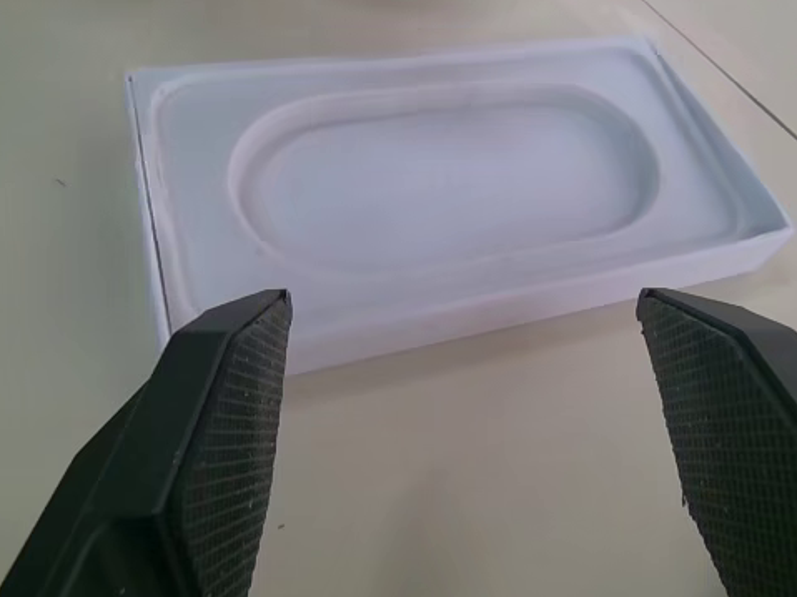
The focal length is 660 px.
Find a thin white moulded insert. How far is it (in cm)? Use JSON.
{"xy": [443, 193], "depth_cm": 20.2}
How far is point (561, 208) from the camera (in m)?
0.205
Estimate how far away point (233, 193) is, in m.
0.182
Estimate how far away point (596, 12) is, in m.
0.285
